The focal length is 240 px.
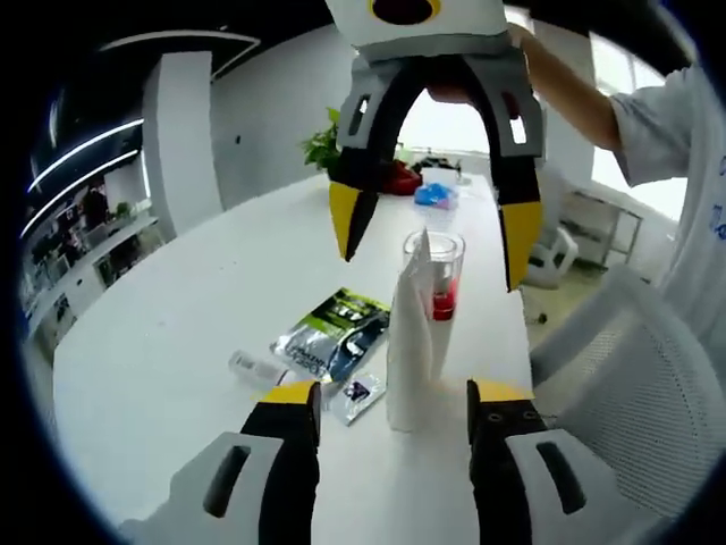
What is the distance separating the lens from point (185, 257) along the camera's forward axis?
0.53 metres

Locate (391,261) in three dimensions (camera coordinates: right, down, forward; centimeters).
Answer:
(1.1, -3.5, 46.3)

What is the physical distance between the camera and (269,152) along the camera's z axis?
2.20 meters

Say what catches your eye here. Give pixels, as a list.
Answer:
- clear cup [437,273]
- table [170,342]
- white tube [411,342]

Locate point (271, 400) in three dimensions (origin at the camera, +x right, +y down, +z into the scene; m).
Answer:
(-0.049, 0.051, 0.084)

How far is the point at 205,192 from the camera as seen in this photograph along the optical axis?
198.2 centimetres

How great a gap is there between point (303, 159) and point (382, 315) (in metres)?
2.44

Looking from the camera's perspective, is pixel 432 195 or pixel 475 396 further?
pixel 432 195

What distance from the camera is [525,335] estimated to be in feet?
0.95

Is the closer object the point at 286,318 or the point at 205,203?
the point at 286,318

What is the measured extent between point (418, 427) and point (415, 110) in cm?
227.0

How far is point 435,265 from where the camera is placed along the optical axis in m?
0.14

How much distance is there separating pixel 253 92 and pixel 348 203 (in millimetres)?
3096

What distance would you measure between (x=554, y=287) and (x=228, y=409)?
4.663 ft

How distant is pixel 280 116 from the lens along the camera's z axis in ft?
6.40

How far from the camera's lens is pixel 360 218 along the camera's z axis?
0.14 metres

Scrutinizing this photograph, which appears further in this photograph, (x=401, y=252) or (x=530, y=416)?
(x=401, y=252)

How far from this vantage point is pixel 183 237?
0.68 meters
